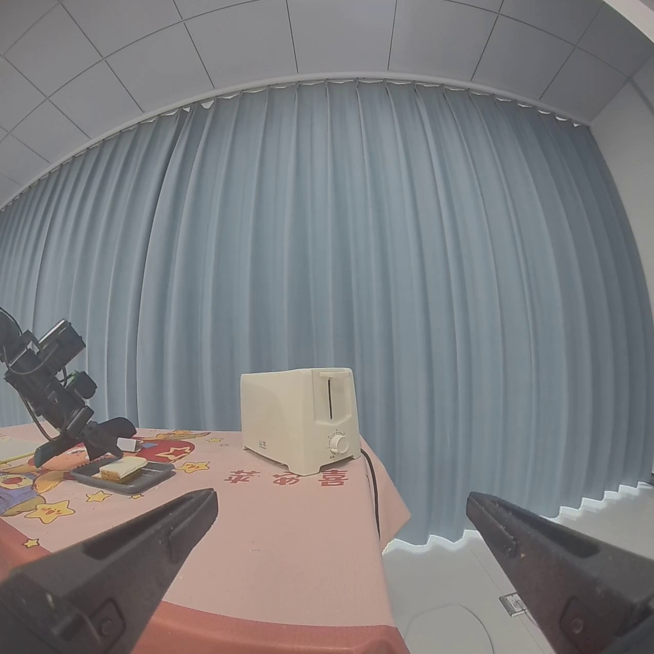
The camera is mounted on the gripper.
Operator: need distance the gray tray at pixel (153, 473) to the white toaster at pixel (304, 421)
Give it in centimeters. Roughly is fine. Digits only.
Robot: 26
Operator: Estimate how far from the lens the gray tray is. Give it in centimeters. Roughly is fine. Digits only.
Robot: 34
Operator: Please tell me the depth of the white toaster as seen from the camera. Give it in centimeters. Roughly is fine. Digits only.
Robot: 39
